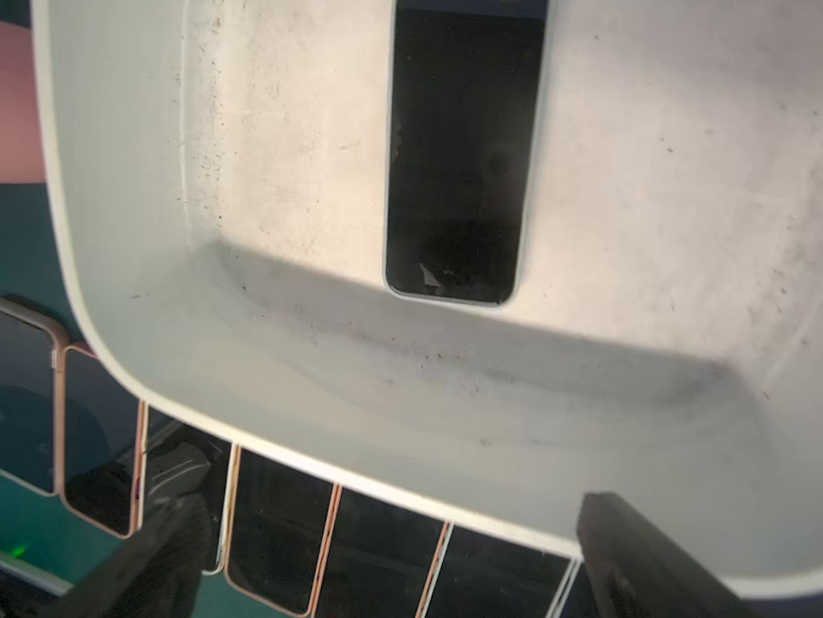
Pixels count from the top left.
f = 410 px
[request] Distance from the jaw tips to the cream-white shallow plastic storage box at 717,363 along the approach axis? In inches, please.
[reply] around 4.2 in
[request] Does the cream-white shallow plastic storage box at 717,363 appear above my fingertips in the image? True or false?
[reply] true
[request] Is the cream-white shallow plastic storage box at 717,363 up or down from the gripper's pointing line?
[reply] down
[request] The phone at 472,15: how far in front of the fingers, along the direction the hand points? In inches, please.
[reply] around 6.4 in
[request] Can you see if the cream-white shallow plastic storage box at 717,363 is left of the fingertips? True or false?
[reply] false
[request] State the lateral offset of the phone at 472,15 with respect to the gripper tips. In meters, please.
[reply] 0.035 m to the right
